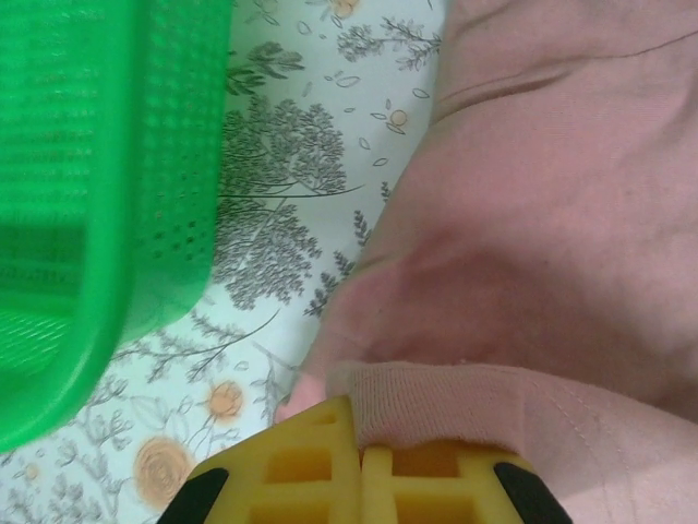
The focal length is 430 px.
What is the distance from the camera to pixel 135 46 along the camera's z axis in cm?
11.8

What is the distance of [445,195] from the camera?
172 mm

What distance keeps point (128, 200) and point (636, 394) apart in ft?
0.621

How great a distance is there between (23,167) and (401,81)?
9.24 inches

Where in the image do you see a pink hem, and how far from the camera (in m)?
[459,400], 0.074 m

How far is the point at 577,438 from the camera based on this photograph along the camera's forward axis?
0.102 meters

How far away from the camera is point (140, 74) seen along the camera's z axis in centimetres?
12.0

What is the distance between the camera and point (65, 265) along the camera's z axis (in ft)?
0.798

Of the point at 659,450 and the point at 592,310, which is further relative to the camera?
the point at 592,310

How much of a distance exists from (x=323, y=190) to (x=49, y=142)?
179 mm

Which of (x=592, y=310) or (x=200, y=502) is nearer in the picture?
(x=200, y=502)

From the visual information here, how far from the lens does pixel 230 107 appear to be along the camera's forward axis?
222 mm

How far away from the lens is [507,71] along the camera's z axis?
18.0 centimetres

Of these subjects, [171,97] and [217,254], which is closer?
[171,97]

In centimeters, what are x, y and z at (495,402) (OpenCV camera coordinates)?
(2.5, 2.4, 7.3)

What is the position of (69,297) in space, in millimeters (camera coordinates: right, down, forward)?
(-162, 20, 241)

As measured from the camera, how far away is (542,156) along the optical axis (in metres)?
0.174

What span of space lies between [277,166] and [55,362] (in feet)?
0.420
